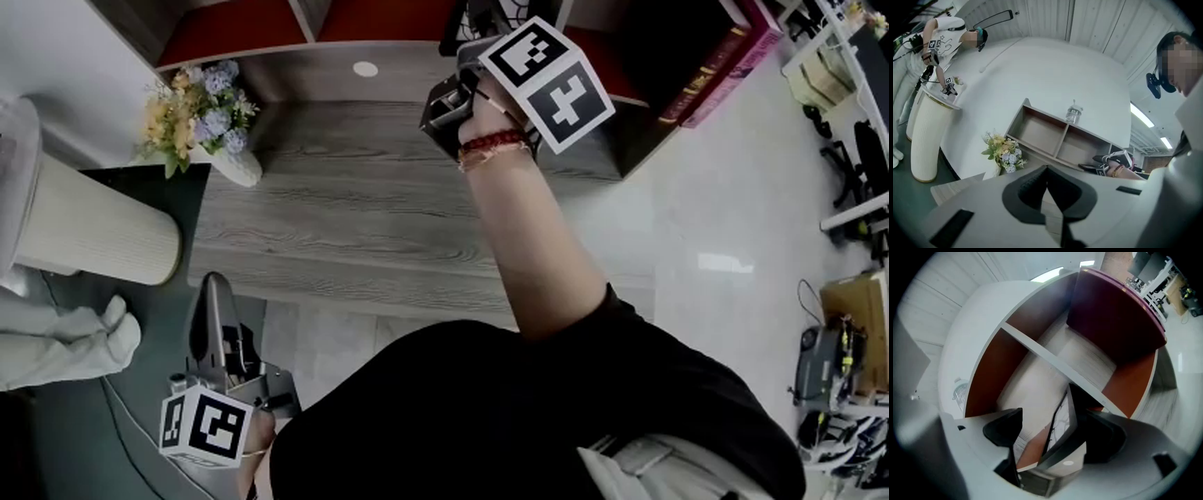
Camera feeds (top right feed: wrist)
The photo places the spot at [1056, 146] at a depth of 53.3 centimeters.
Measured from the camera, the spot at [1075, 161] is 50.3 centimeters away.
Seen from the camera, the spot at [1060, 58] lies at a depth of 82.6 centimeters.
Given the spot at [1102, 64] and the spot at [997, 166], the farther one from the lens is the spot at [1102, 64].
The depth of the spot at [974, 151] is 50.5 centimeters.
In camera coordinates, the spot at [1024, 96] has a depth of 65.1 centimeters.
As the crow flies, the spot at [1102, 64] to the spot at [1056, 146] is 127.9 centimeters.
